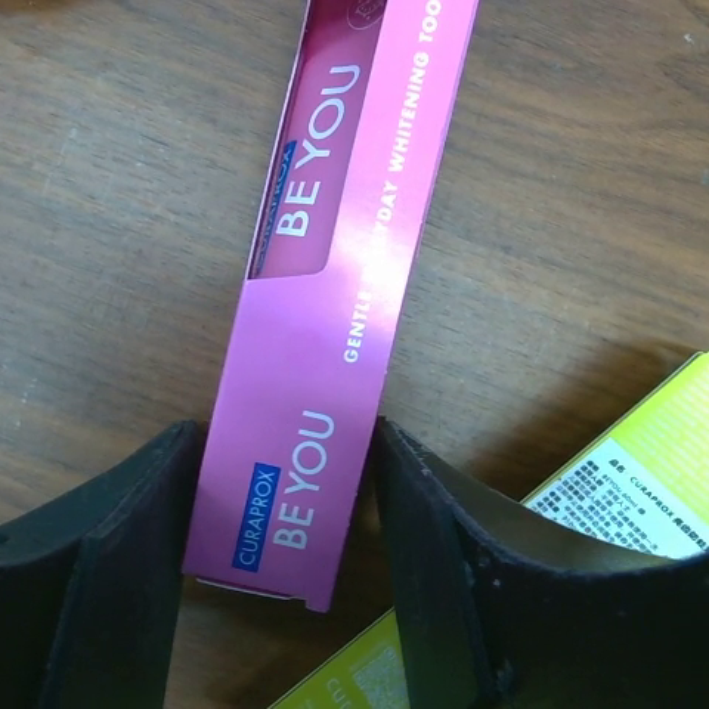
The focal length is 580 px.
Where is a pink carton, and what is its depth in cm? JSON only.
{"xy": [377, 67], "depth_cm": 11.6}
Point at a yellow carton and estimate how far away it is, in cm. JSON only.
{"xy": [683, 427], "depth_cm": 12.4}
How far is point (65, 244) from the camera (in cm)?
14.9
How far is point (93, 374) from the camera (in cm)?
15.2
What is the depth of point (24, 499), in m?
0.154
